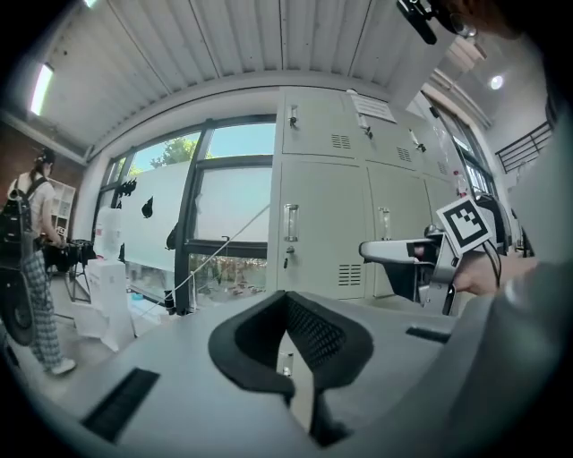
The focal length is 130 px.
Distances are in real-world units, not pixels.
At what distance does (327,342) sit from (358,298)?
0.37 m

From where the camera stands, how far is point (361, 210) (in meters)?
0.38

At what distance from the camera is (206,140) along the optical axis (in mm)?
1260

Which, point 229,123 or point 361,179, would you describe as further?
point 229,123

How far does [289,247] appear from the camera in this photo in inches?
14.49

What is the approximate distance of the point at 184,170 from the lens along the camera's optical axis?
1232 millimetres

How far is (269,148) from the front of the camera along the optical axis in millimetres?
1274

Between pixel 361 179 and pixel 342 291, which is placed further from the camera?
pixel 361 179

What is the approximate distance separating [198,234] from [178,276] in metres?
0.45

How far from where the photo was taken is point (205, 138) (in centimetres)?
124.2

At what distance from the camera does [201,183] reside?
3.999ft

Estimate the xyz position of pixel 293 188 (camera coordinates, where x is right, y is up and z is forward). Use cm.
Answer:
(2.5, 11.4, 39.4)

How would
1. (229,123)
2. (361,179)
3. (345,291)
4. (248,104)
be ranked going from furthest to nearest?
(229,123) > (248,104) > (361,179) > (345,291)

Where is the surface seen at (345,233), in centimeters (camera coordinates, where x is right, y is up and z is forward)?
(17.4, -2.0, 37.0)

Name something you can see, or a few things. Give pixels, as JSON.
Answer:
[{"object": "person", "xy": [31, 260]}]

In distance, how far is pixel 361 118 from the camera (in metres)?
0.44

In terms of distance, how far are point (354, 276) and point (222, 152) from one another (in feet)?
5.25

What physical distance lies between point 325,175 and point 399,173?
308 mm
